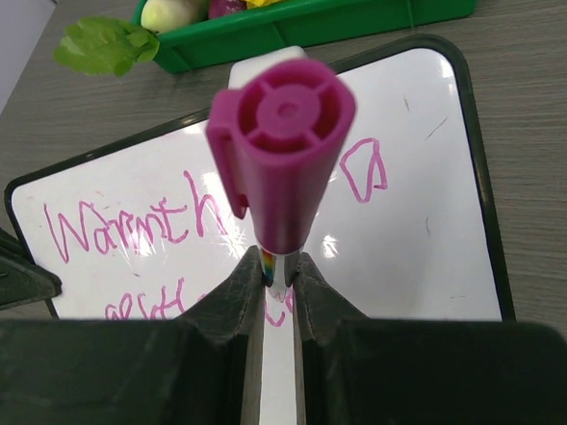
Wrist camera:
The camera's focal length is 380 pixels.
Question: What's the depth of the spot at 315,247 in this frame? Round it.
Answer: 8 inches.

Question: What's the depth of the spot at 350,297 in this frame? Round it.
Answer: 8 inches.

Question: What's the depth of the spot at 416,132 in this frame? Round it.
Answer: 7 inches.

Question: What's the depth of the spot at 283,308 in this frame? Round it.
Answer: 8 inches.

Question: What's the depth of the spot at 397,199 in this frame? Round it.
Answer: 7 inches.

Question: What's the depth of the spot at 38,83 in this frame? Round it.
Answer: 24 inches.

